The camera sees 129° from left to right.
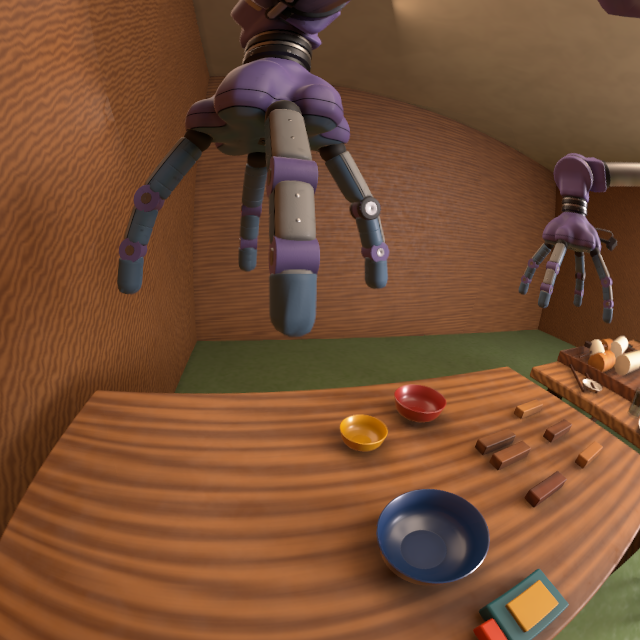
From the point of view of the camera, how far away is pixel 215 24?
49.60 inches

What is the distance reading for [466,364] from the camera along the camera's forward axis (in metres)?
2.78

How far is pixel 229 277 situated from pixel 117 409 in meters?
2.49

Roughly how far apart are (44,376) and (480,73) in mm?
3553

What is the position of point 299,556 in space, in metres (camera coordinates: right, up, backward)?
(-0.026, -0.301, -0.273)

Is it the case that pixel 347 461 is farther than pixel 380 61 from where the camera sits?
No

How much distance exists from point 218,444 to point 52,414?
0.60m

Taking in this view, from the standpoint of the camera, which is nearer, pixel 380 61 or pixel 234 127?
pixel 234 127

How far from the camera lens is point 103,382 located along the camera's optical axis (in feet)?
2.92

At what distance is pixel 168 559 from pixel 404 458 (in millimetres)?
420

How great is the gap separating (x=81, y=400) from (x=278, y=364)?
1939mm

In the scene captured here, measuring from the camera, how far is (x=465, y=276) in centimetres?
354.3

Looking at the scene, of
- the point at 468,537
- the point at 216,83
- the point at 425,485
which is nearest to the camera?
the point at 468,537

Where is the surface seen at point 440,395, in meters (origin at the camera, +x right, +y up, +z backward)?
(0.277, -0.174, -0.598)

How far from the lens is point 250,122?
0.15m

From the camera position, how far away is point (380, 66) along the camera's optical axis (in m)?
1.94

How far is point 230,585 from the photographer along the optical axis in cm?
21.8

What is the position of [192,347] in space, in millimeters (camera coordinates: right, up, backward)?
(-1314, -283, -2719)

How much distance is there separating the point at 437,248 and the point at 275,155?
11.910 ft

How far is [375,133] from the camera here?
2.72 metres

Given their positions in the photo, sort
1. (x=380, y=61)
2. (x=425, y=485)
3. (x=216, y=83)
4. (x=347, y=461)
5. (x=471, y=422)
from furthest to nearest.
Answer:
(x=216, y=83), (x=380, y=61), (x=471, y=422), (x=347, y=461), (x=425, y=485)

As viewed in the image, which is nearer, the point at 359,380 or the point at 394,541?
the point at 394,541

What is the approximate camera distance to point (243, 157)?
98.91 inches
